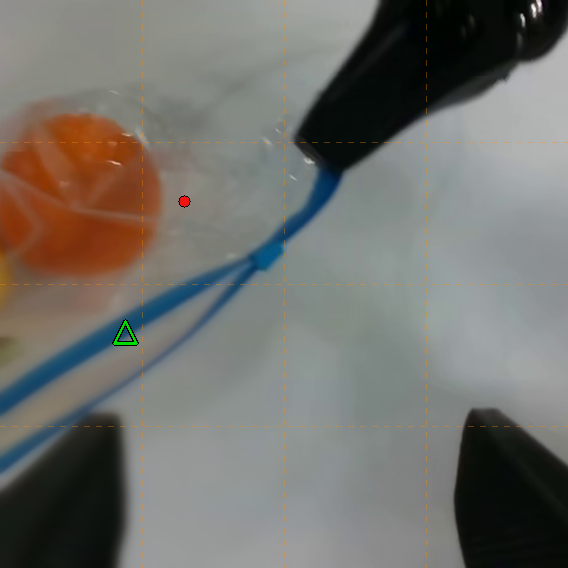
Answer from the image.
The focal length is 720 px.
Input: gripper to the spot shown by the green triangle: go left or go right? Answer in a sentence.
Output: That's left.
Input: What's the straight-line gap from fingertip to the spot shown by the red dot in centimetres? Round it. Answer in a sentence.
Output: The fingertips are 26 cm from the spot shown by the red dot.
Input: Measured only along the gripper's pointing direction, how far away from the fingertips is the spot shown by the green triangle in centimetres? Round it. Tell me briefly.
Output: 19 cm along the approach axis.
